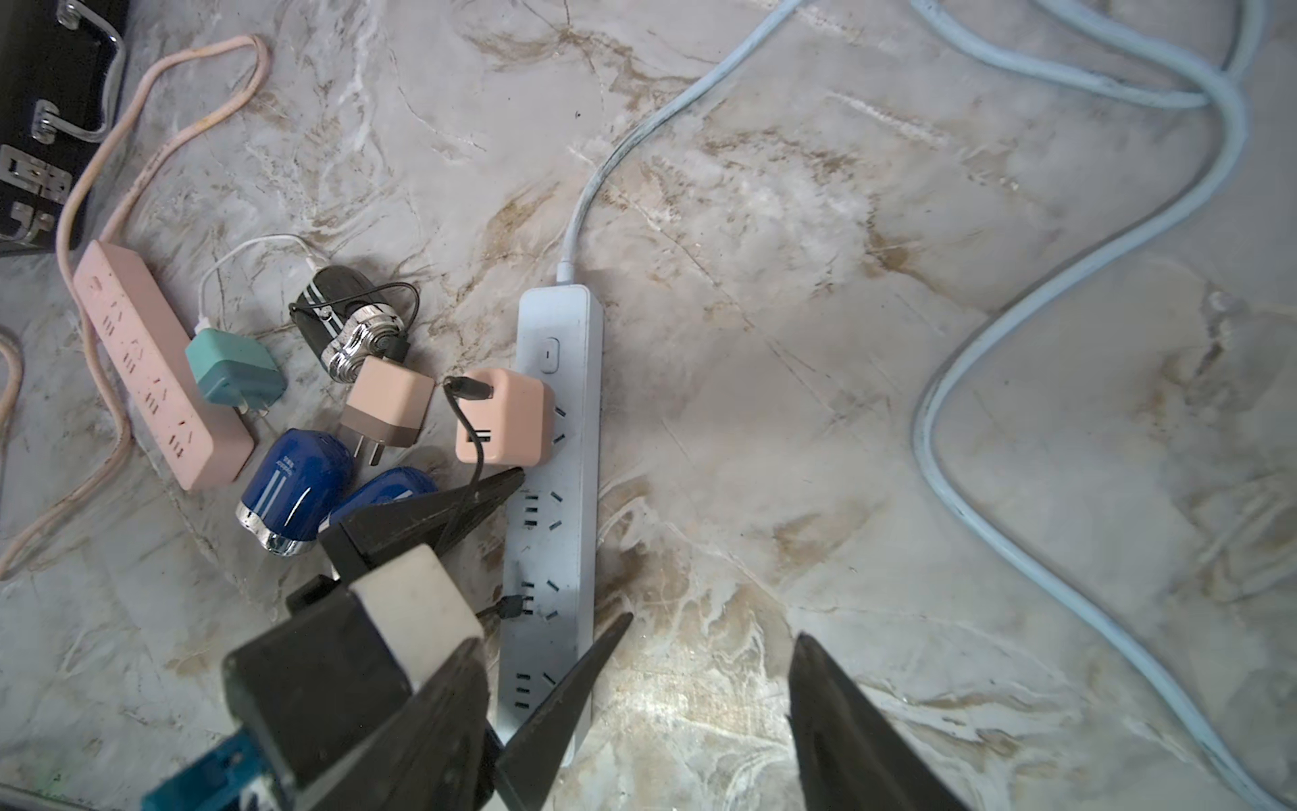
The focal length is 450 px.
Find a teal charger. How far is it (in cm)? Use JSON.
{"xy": [236, 370], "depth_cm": 30.4}
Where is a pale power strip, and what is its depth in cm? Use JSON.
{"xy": [561, 547], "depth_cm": 23.9}
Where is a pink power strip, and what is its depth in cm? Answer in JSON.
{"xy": [155, 380], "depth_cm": 32.7}
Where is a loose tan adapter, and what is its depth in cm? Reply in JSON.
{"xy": [387, 407], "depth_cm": 27.6}
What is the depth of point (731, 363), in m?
0.25
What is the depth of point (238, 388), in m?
0.31
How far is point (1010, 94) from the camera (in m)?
0.23
